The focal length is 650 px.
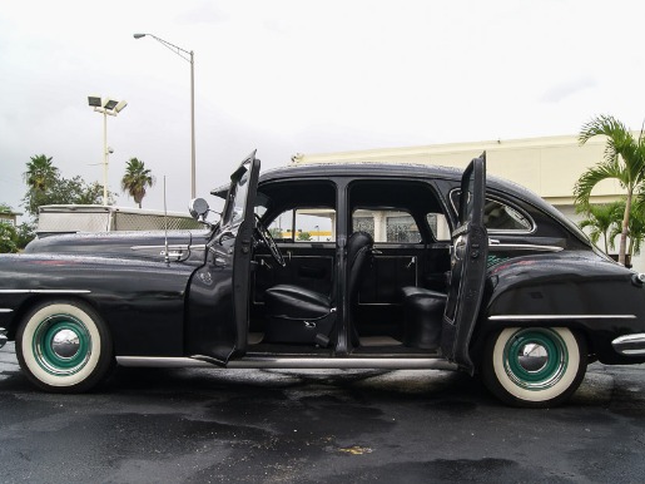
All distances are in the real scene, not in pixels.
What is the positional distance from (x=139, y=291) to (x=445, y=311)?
88.5 inches

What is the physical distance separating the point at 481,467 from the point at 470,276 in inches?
51.7

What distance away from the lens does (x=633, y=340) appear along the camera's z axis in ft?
14.9

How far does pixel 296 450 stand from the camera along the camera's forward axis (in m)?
3.65

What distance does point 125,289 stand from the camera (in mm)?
4784

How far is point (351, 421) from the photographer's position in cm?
430

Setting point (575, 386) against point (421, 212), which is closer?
point (575, 386)

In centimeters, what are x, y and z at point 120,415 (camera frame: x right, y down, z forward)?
(-137, 117, 439)

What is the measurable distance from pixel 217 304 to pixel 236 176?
44.1 inches

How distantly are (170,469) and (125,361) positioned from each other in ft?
5.36

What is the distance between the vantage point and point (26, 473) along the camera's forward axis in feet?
10.7

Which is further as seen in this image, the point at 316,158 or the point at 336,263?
the point at 316,158

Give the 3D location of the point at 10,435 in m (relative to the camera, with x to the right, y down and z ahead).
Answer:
(-1.88, 1.16, 3.91)

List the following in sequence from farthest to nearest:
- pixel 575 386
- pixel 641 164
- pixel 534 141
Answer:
pixel 534 141 → pixel 641 164 → pixel 575 386

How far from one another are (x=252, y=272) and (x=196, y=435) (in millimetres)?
1492

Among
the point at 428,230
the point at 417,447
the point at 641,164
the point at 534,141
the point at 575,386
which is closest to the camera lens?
the point at 417,447

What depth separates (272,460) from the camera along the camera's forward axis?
3.47 m

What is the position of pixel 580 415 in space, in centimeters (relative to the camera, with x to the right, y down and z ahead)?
(182, 122, 453)

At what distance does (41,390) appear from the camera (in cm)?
500

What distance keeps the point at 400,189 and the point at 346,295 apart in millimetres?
1290

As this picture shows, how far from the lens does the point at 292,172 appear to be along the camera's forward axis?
204 inches

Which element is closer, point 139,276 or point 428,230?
point 139,276

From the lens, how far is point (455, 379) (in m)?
5.88
